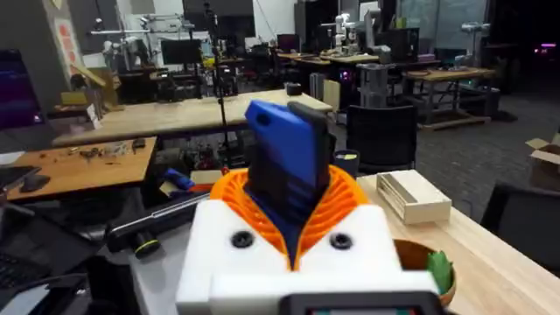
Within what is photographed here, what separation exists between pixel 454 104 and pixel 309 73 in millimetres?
1857

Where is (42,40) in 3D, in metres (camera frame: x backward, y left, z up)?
(-2.956, 2.231, 1.040)

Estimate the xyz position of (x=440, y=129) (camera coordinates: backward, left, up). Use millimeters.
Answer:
(-3759, -1842, 280)

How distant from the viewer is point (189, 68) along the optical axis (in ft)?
15.300

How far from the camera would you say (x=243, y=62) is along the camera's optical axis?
4626 millimetres

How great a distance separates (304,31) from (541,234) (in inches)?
210.06

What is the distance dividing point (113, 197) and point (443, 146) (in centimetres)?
296.8

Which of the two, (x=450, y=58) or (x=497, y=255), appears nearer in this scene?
(x=497, y=255)

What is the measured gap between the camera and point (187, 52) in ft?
15.134

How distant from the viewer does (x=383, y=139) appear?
1.788m

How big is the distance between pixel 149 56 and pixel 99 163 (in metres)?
3.825

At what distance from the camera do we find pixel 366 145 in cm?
181.1

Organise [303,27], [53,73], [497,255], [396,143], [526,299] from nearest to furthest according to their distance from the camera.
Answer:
[526,299] < [497,255] < [396,143] < [53,73] < [303,27]

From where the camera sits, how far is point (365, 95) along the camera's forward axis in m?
3.417

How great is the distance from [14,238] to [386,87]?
323.7cm

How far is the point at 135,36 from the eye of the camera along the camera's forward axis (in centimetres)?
504.7

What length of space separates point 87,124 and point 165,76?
1.062m

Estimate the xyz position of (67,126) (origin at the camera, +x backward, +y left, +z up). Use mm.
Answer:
(-2278, 1538, 189)

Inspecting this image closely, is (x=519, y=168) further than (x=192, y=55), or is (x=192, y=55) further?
(x=192, y=55)

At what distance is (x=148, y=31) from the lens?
196.51 inches

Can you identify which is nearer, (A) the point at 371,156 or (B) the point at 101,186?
(B) the point at 101,186

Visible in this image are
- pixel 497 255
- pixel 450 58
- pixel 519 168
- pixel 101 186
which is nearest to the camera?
pixel 497 255

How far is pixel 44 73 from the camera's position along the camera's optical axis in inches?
118.12
